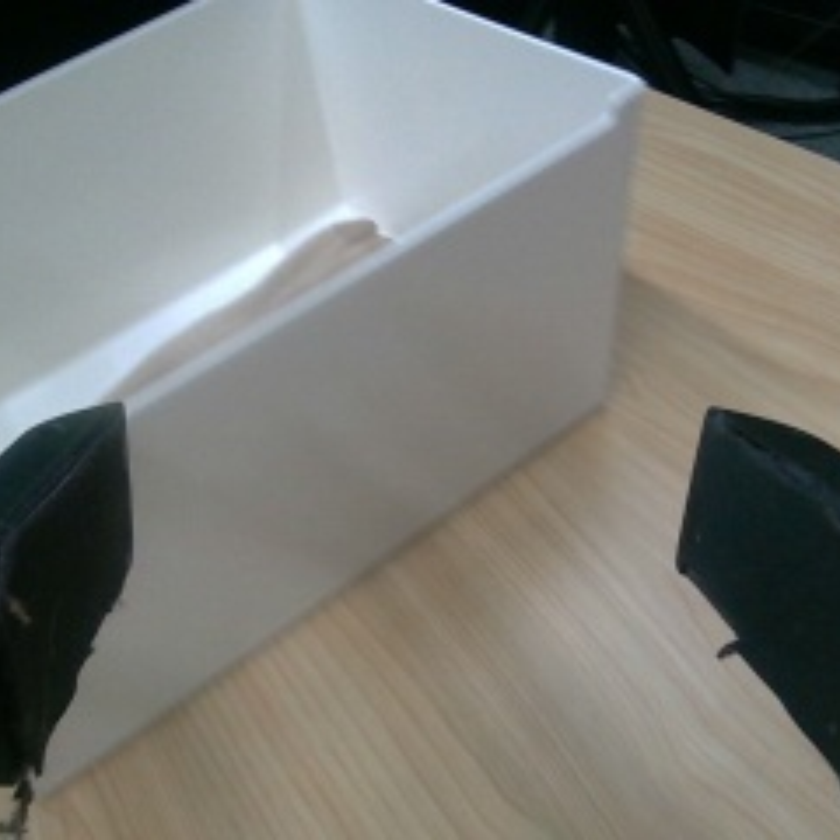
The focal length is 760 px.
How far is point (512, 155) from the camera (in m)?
0.29
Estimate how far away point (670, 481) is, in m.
0.30
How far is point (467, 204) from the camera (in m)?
0.21
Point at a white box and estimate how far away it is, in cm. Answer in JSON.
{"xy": [26, 243], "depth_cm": 36.3}
